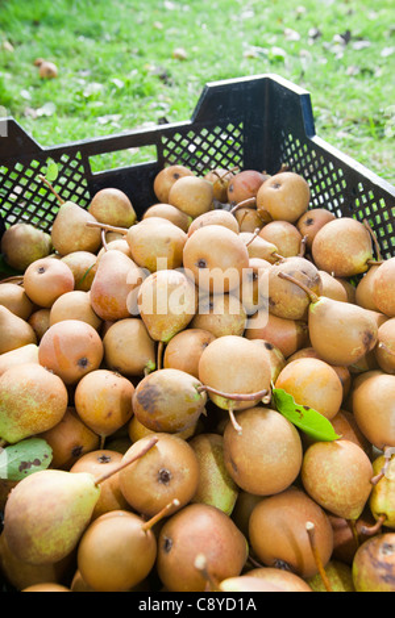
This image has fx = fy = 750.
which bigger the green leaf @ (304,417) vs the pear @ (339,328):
The pear.
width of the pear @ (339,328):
4.8 cm.
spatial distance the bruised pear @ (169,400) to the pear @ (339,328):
14.5 cm.
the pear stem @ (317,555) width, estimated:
0.3 cm.
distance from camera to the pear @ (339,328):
57.4 cm.
